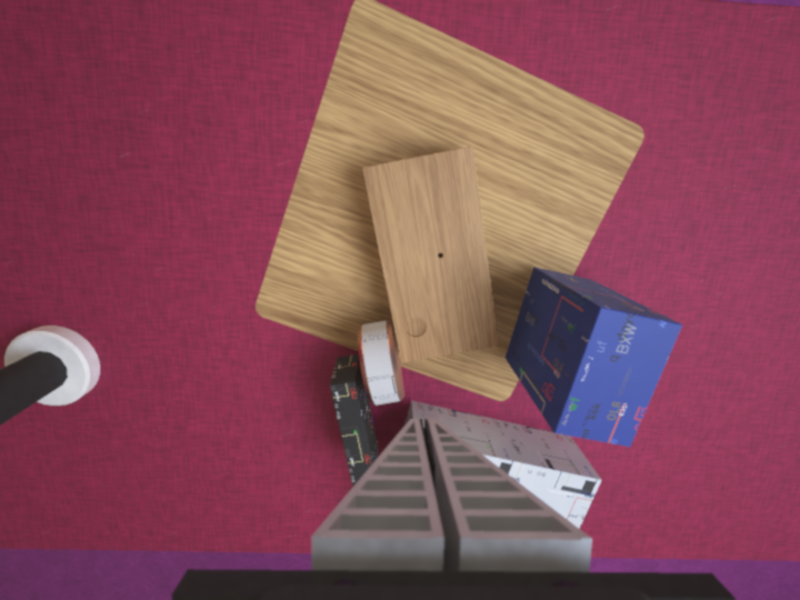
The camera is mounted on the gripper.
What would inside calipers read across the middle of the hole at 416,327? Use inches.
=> approximately 0.9 inches
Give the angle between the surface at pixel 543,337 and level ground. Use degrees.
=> approximately 90°
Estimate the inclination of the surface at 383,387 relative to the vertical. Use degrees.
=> approximately 79°
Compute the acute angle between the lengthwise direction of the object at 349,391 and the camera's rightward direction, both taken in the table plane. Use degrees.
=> approximately 81°
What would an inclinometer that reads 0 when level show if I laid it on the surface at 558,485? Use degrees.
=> approximately 0°
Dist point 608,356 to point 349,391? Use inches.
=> approximately 9.4 inches
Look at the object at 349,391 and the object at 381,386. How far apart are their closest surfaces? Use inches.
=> approximately 0.4 inches
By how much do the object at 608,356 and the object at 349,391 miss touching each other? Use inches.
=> approximately 6.6 inches
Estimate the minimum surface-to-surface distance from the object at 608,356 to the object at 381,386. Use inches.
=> approximately 4.8 inches
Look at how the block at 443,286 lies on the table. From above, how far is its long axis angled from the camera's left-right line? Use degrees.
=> approximately 80°
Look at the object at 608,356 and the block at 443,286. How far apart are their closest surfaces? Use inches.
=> approximately 1.0 inches
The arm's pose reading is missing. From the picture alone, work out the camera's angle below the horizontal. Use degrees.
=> approximately 74°
